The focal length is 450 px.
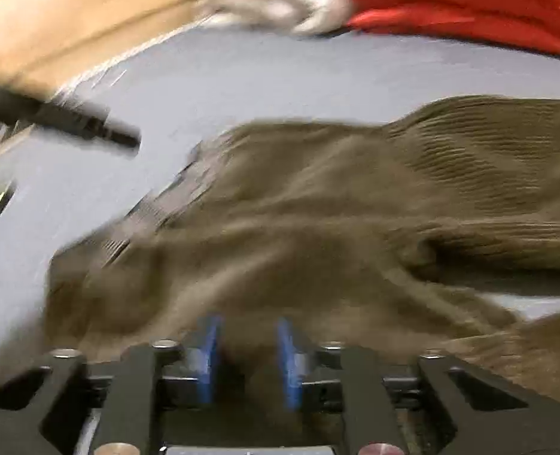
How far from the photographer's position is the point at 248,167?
0.534 m

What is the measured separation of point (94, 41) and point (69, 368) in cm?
126.4

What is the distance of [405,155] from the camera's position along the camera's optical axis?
51.6 centimetres

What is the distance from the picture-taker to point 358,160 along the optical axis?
0.524 metres

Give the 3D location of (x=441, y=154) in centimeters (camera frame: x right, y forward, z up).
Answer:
(18.4, 48.3, 8.3)

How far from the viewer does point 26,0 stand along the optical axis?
939 millimetres

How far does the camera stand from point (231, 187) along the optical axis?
0.512m

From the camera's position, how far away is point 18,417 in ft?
0.194

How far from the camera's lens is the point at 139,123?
827mm

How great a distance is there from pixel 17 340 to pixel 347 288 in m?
0.344

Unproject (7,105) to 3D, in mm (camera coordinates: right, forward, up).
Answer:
(-152, 211, 68)

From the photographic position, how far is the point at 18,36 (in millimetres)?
963

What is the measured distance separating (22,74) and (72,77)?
0.489ft

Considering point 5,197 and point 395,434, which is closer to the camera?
point 395,434

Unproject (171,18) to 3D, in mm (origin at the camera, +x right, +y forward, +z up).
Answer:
(-327, 1240, 640)

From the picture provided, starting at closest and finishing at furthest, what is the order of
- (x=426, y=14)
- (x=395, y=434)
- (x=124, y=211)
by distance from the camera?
(x=395, y=434), (x=124, y=211), (x=426, y=14)

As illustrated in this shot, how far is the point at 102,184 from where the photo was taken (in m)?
0.653

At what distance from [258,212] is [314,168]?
0.345ft

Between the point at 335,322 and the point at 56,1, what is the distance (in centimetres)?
114.0

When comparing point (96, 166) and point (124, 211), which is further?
point (96, 166)

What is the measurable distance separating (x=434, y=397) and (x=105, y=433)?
0.058 m

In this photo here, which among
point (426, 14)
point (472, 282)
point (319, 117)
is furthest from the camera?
point (426, 14)
